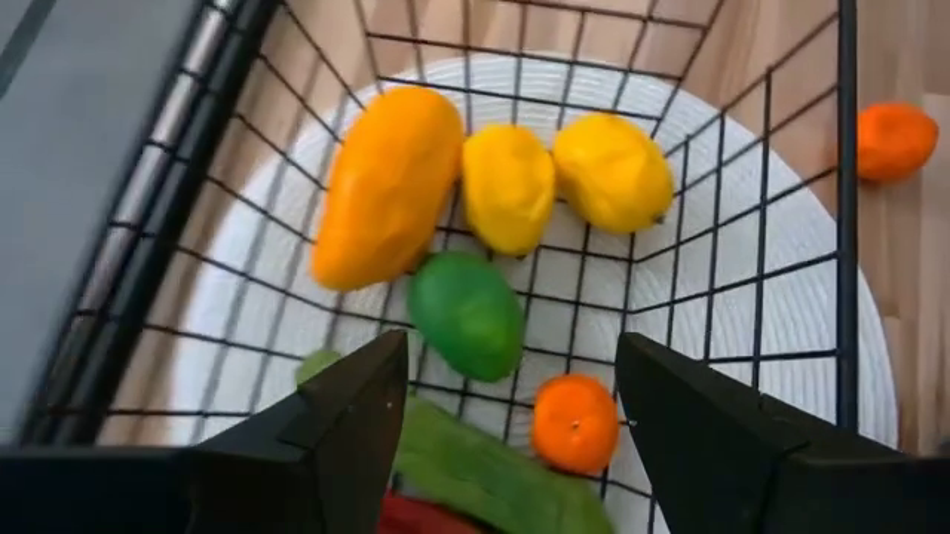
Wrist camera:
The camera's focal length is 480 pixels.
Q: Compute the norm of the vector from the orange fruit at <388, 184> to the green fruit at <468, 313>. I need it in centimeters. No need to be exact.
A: 7 centimeters.
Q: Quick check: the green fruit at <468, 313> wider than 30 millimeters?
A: Yep.
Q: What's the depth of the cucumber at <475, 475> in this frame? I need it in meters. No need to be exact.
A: 0.21 meters.
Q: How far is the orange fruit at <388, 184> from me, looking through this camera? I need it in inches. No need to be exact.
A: 9 inches.
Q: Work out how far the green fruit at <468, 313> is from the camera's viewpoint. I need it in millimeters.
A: 219 millimeters.
